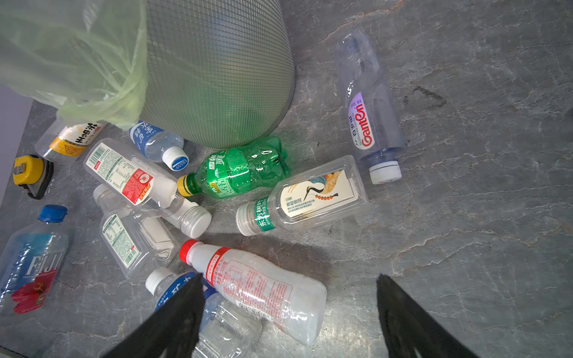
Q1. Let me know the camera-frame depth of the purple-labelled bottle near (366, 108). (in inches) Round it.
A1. Estimated at 9 in.

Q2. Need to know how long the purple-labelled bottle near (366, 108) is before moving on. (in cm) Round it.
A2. around 19 cm

